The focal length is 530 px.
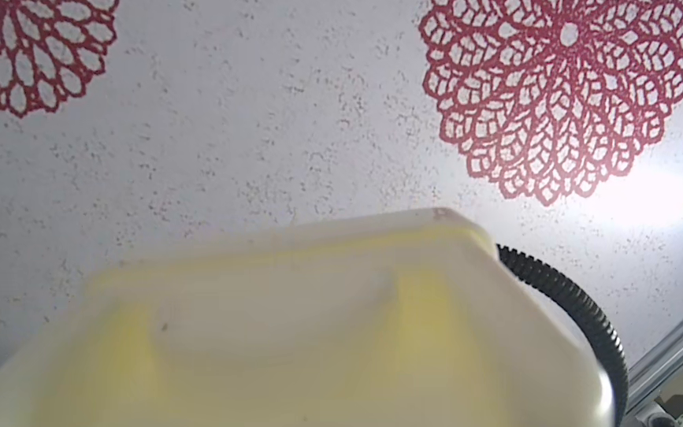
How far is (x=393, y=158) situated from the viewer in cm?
65.3

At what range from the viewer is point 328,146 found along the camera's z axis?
63.0 cm

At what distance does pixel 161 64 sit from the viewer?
573mm

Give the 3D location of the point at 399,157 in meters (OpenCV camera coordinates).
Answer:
(0.066, -0.059, 0.654)

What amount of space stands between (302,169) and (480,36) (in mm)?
255

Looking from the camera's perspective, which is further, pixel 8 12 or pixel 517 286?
pixel 8 12

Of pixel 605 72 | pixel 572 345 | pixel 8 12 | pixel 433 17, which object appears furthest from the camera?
pixel 605 72

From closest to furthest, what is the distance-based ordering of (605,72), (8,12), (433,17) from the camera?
(8,12) → (433,17) → (605,72)

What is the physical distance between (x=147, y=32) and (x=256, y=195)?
0.193m

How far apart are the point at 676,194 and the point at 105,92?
2.457 ft

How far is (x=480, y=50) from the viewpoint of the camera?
0.662 metres

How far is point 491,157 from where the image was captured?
2.249 feet

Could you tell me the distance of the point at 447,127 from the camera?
0.664 meters

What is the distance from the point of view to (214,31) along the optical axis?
22.92 inches

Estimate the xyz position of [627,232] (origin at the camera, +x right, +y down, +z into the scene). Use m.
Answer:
(0.392, 0.029, 0.760)

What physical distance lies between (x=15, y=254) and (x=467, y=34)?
56.1cm

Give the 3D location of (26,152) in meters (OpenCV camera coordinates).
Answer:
(-0.332, -0.058, 0.548)

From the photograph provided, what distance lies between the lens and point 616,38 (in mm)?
708

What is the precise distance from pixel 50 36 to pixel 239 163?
21.9 centimetres

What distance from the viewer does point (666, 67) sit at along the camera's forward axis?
0.736 metres

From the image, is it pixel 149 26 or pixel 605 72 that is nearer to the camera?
pixel 149 26

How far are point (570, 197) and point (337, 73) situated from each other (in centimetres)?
34.8

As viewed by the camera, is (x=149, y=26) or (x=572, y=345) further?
(x=149, y=26)
